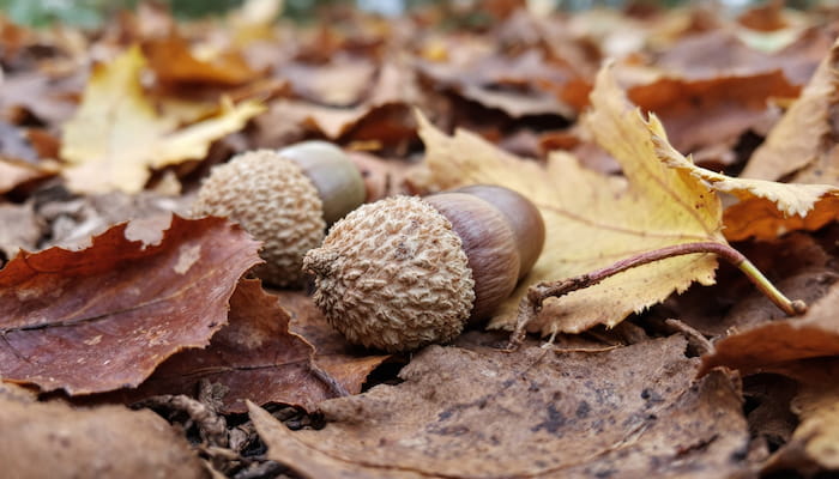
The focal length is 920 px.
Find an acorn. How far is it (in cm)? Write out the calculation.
Location: (423, 265)
Edge pixels: (315, 301), (543, 224)
Size in pixels = sqrt((543 - 315)**2 + (301 - 224)**2) = 241 px
Actual size ~ 3.5 cm
Distance = focal length * actual size / size in pixels = 920 * 3.5 / 241 = 13.4 cm
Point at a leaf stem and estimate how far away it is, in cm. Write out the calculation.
Location: (640, 260)
Edge pixels: (523, 298), (801, 301)
Size in pixels = sqrt((801 - 523)**2 + (301 - 298)**2) = 278 px
Actual size ~ 3.9 cm
Distance = focal length * actual size / size in pixels = 920 * 3.9 / 278 = 12.9 cm
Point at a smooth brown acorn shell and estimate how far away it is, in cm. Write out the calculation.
Location: (483, 247)
Edge pixels: (463, 193), (502, 301)
Size in pixels = sqrt((502 - 463)**2 + (301 - 193)**2) = 115 px
Actual size ~ 1.7 cm
Distance = focal length * actual size / size in pixels = 920 * 1.7 / 115 = 13.6 cm
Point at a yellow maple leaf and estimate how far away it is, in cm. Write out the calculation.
Location: (595, 213)
Edge pixels: (420, 129), (712, 271)
Size in pixels = sqrt((712 - 420)**2 + (271 - 129)**2) = 325 px
Actual size ~ 5.2 cm
Distance = focal length * actual size / size in pixels = 920 * 5.2 / 325 = 14.7 cm
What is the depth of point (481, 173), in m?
0.168
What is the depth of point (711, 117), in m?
0.191
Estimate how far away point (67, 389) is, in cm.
11.2
